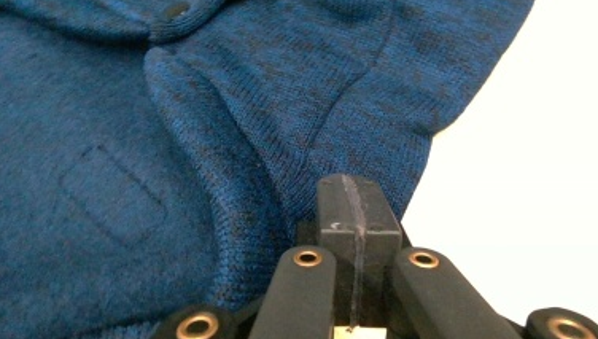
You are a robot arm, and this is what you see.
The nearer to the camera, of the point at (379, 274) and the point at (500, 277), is the point at (379, 274).
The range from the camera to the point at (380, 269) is 7.6 cm.
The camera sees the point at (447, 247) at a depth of 12.3 cm.
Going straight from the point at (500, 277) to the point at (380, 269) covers 6.9 cm.
